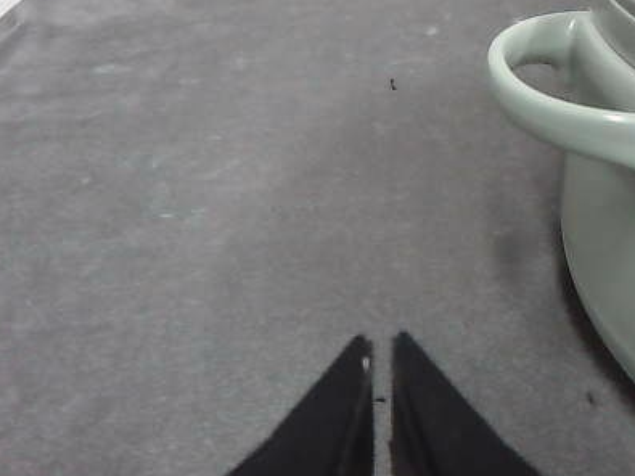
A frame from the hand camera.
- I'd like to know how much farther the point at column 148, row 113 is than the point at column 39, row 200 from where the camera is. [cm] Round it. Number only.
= 7
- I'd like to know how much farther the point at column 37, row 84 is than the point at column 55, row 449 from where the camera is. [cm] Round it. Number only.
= 27
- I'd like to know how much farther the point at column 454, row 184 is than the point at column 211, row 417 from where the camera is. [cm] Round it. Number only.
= 9
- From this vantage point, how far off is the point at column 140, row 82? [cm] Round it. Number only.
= 53
